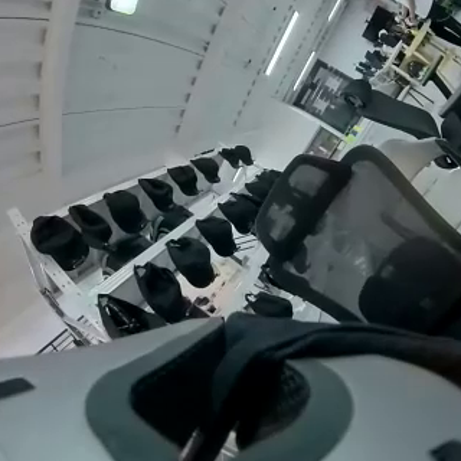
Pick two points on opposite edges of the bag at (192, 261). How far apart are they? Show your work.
Actual size: about 22.9 cm
Edges: (184, 238), (201, 287)
Size in pixels = sqrt((201 - 184)^2 + (287 - 238)^2) = 52 px
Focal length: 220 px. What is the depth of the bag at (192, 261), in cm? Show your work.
Distance = focal length * actual size / size in pixels = 220 * 22.9 / 52 = 96.9 cm
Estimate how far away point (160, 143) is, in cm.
302.6
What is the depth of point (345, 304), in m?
0.630
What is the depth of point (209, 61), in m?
2.627
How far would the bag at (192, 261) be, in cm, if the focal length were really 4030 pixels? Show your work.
Distance = focal length * actual size / size in pixels = 4030 * 22.9 / 52 = 1774.8 cm
